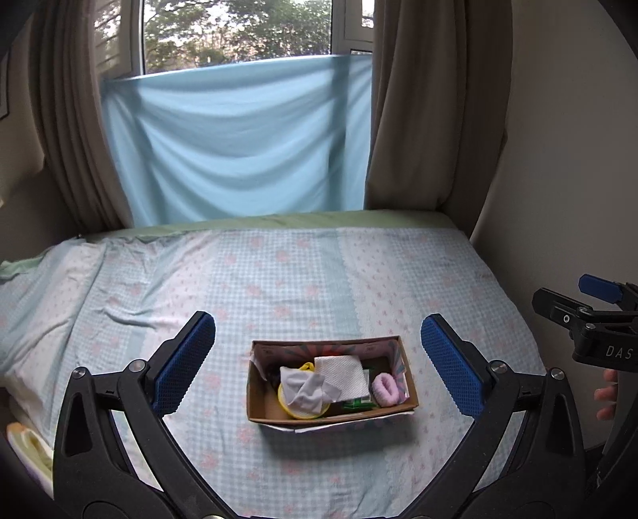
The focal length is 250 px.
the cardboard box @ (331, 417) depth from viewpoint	14.9in
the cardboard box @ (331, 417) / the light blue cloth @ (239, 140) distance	40.8in
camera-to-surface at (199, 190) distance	42.5in
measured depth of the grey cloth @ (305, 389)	16.3in
